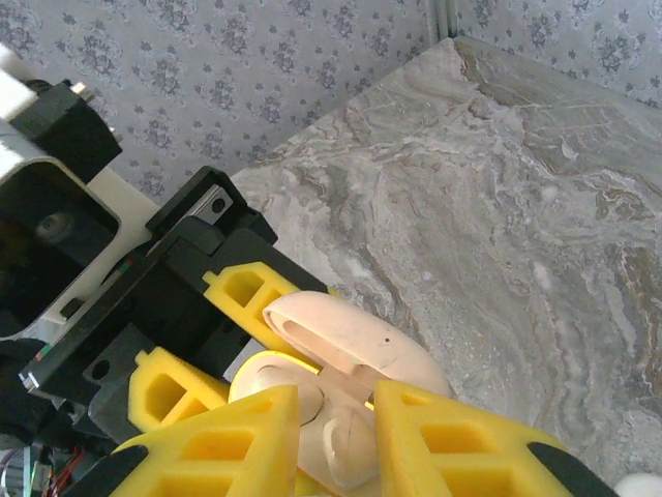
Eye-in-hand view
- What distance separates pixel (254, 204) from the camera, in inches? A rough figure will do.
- That's 24 inches.
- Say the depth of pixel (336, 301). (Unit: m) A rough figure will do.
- The depth is 0.10 metres.
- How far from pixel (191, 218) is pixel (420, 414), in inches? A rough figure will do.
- Looks like 4 inches.
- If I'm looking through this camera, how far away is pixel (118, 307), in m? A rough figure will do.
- Roughly 0.13 metres from the viewpoint.
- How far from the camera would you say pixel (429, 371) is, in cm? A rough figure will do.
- About 9 centimetres.
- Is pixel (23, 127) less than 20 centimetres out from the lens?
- Yes.
